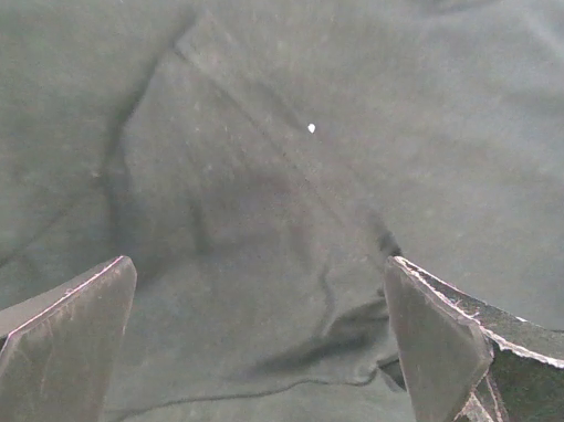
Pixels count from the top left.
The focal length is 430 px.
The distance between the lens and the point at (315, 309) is 236 millimeters.
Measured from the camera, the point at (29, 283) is 181 millimeters away.
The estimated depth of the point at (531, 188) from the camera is 279 millimeters.
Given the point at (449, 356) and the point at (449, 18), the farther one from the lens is the point at (449, 18).
